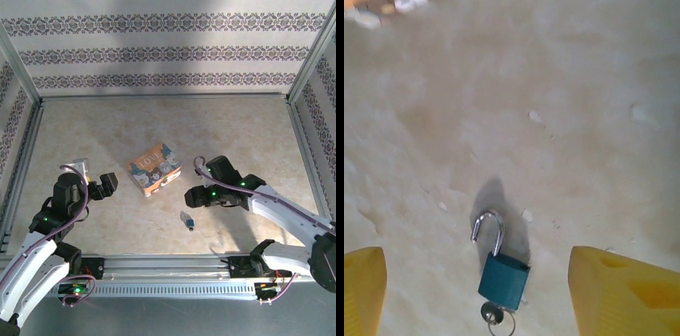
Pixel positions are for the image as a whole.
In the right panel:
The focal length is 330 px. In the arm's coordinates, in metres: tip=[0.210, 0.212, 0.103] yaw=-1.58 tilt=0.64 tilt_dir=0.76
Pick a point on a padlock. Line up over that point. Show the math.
Padlock: pixel (502, 276)
Spot straight below the gripper: (555, 203)
Gap right in the image ≈ -0.027 m
Gap up in the image ≈ -0.040 m
Image right, in the arm's axes = (cos(yaw), sin(yaw)) = (cos(-1.58), sin(-1.58)) = (-0.009, -1.000)
Image up, in the arm's axes = (-sin(yaw), cos(yaw)) = (1.000, -0.009)
Move = gap right × image right + gap up × image up = -0.027 × (-0.009, -1.000) + (-0.040) × (1.000, -0.009) = (-0.040, 0.027) m
Goal = tip + move = (0.210, 0.212) + (-0.040, 0.027) = (0.170, 0.239) m
Distance to move = √((-0.040)² + 0.027²) = 0.048 m
Lined up to begin with (within 0.02 m)? 0.048 ≥ 0.02, so no
